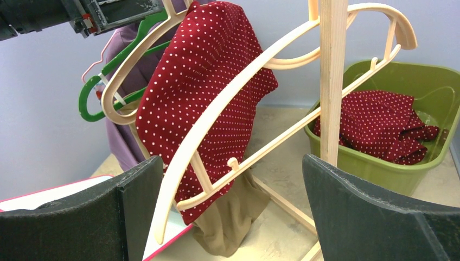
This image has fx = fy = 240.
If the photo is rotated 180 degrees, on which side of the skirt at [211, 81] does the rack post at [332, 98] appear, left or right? left
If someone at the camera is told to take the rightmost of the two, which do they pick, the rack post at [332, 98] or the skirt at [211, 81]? the rack post
